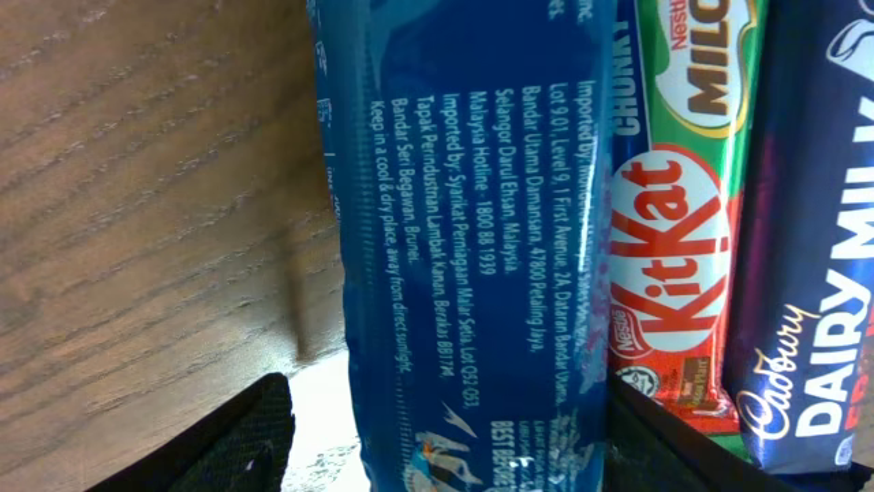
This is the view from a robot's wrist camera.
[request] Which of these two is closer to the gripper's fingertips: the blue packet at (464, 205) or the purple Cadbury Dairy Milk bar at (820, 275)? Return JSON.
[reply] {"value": "blue packet"}
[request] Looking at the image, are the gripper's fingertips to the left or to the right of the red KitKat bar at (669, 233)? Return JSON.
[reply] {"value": "left"}
